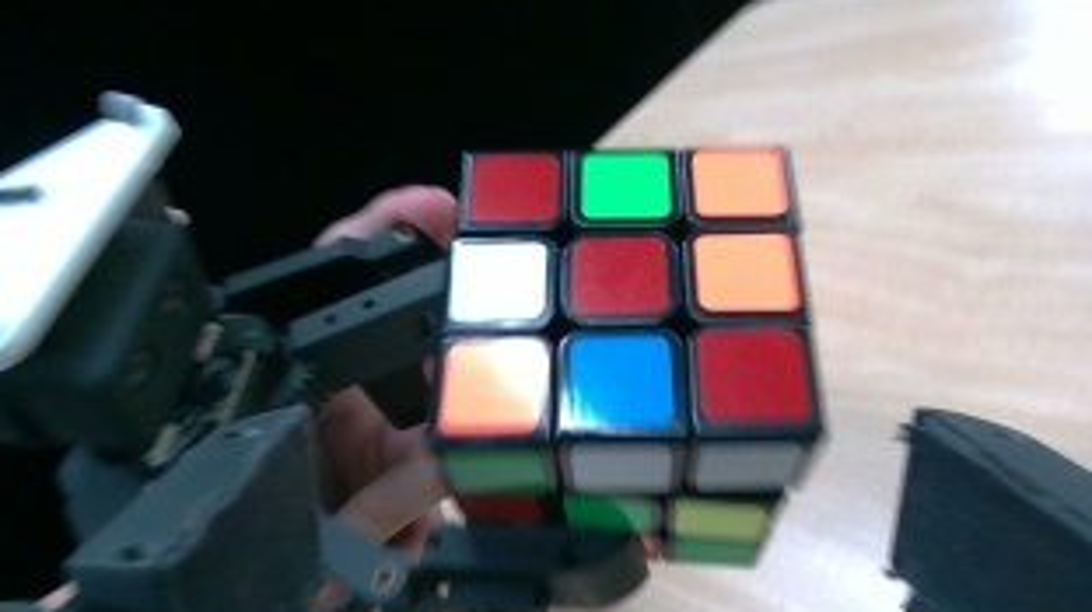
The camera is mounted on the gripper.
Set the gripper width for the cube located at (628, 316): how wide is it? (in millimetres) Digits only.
55

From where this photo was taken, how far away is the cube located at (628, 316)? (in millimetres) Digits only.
114

